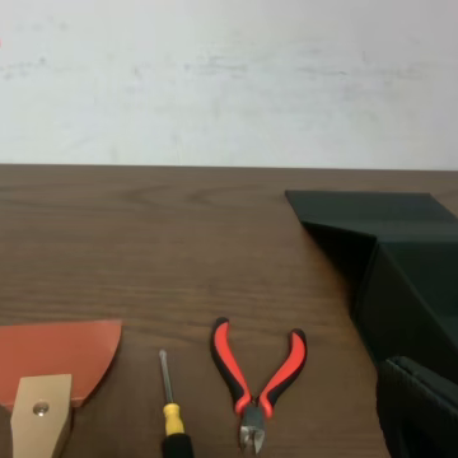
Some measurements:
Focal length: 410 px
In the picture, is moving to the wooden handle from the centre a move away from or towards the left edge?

Towards.

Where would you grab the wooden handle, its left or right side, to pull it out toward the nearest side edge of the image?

Left.

